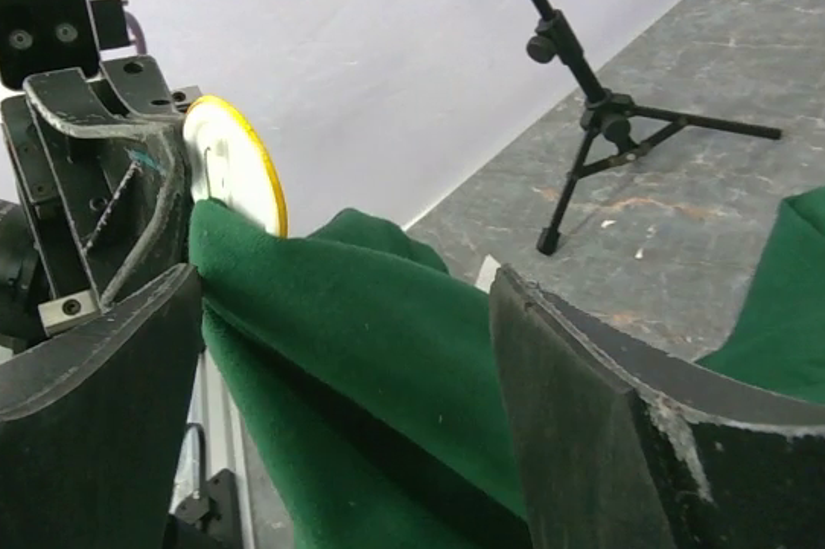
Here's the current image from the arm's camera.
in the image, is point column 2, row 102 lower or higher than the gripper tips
Higher.
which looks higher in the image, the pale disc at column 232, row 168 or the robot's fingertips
The pale disc at column 232, row 168.
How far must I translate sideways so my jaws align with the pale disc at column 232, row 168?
Left: 1.0 in.
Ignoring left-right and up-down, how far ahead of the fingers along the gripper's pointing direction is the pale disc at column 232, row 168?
0.7 in.
